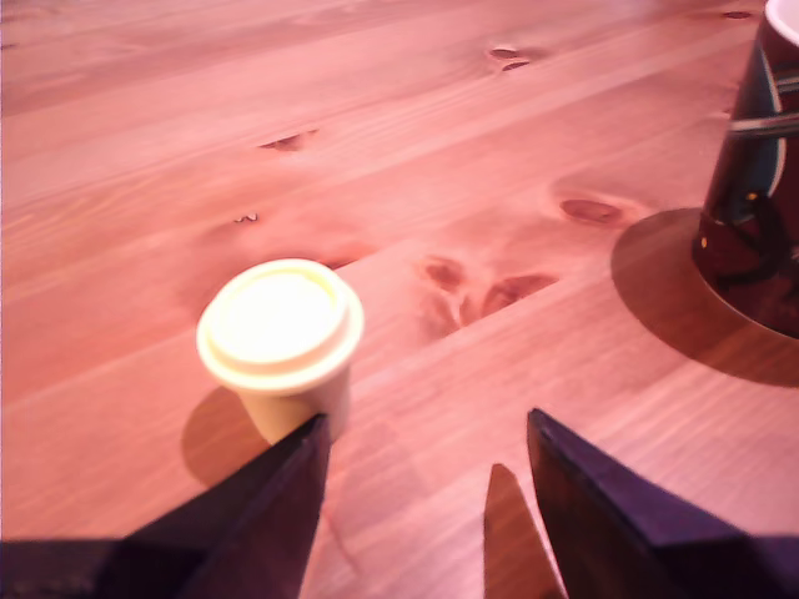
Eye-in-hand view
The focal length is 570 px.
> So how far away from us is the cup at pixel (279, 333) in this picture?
11.6 centimetres.
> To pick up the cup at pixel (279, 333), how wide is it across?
3.2 centimetres.
